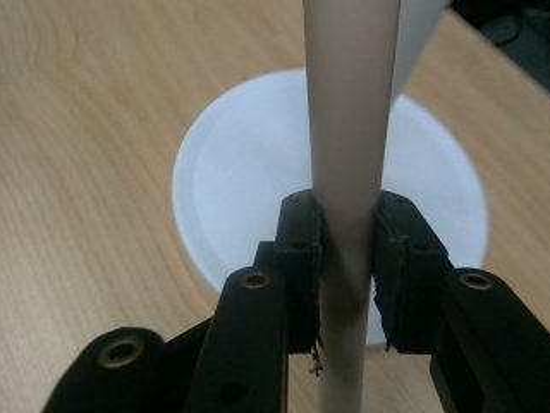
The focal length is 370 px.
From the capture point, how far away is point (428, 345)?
77mm

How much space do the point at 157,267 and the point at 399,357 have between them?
0.476ft

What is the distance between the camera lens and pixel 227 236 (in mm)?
222

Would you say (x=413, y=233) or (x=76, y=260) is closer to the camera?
(x=413, y=233)

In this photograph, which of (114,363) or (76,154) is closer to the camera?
(114,363)

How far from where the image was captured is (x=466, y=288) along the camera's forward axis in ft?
0.214

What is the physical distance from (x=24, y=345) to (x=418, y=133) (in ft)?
0.904

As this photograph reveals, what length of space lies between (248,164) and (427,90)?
0.592ft

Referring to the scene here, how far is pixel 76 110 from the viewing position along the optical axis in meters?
0.271

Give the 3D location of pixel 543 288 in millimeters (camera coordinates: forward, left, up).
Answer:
(230, -177, -54)

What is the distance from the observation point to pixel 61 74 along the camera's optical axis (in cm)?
28.7

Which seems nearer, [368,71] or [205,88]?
[368,71]

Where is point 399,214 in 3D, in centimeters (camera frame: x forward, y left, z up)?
(8.7, -3.0, -0.2)

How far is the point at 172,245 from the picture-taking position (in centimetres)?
22.6

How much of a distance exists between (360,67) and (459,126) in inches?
10.60

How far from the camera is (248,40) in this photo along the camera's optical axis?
0.325 meters

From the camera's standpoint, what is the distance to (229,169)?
245mm

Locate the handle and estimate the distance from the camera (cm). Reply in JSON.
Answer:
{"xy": [349, 129], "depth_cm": 7.6}
